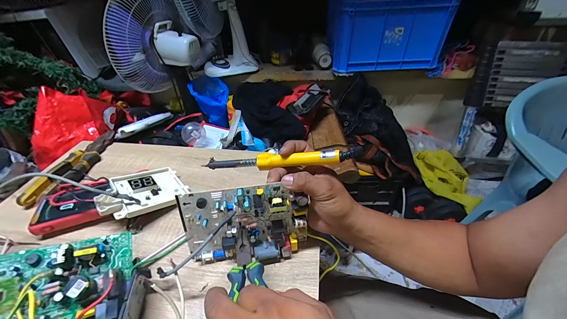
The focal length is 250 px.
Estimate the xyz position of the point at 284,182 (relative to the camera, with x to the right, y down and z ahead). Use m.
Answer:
(0.002, 0.030, 0.323)

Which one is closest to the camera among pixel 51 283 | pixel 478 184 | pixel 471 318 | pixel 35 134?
pixel 51 283

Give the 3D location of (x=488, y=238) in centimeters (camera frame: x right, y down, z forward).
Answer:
(27.2, 10.4, 32.8)

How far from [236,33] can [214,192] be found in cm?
100.4

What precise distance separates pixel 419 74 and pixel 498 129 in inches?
21.97

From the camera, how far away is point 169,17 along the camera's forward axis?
3.113 ft

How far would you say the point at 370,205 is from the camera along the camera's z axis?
4.106ft

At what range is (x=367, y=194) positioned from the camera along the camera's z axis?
1206 millimetres

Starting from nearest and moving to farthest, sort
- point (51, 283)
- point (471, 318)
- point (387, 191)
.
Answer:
point (51, 283) → point (471, 318) → point (387, 191)

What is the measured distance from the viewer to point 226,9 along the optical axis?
1.031 metres

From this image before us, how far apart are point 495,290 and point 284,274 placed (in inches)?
11.56

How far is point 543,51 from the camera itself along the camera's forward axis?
1.159m

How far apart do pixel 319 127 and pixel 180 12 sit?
2.254 ft

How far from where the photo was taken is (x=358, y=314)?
43.3 centimetres

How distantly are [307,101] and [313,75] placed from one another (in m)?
0.303

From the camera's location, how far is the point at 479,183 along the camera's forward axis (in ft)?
5.029

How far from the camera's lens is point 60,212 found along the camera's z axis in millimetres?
408

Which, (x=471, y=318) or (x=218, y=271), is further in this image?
(x=471, y=318)

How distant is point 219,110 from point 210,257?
900mm

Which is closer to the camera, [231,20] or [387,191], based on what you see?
[231,20]

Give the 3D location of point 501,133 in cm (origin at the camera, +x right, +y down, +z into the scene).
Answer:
(118.2, -14.4, 134.3)

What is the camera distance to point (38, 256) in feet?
0.975

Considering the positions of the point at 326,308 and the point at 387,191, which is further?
the point at 387,191
